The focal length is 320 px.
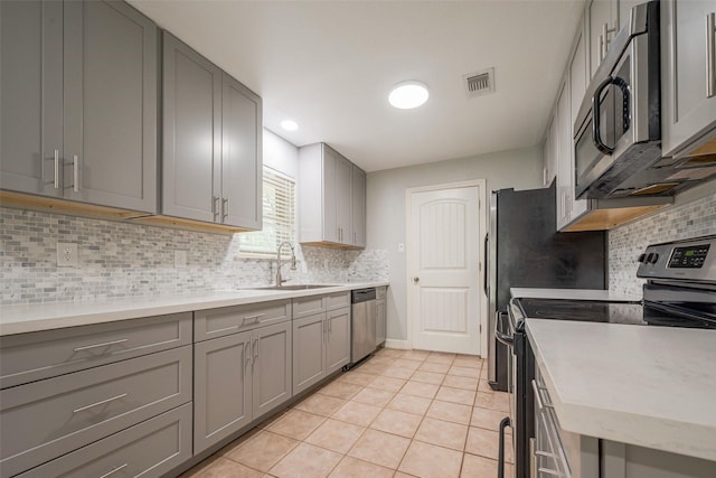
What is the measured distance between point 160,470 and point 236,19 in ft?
7.13

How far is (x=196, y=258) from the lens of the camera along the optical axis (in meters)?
2.20

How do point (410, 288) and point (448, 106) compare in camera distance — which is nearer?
point (448, 106)

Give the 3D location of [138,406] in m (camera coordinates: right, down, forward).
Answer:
(-0.91, 0.69, 1.30)

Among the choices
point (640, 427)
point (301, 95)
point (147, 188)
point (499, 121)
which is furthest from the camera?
point (499, 121)

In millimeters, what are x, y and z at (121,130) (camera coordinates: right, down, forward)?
(-1132, -519, 1510)

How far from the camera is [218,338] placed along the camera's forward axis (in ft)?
5.50

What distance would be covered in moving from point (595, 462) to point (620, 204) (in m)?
1.35

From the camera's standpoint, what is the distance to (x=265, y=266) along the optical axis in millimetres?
2873

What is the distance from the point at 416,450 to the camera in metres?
1.79

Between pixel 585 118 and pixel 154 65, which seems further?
pixel 154 65

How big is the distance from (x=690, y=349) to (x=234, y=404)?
1907 millimetres

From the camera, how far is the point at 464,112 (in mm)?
2625

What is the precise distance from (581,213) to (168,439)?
2234 mm

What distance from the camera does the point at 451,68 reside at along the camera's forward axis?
205cm

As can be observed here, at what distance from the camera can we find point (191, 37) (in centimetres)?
177

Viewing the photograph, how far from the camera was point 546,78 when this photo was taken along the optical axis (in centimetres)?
215

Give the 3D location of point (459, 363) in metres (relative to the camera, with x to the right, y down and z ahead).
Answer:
(1.08, 1.33, 3.37)

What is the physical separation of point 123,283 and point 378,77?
200 cm

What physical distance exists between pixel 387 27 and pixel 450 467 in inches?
92.4

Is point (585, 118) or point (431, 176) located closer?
point (585, 118)

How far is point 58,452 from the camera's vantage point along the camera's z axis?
3.54 ft

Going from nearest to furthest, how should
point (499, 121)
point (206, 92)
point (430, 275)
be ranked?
point (206, 92), point (499, 121), point (430, 275)
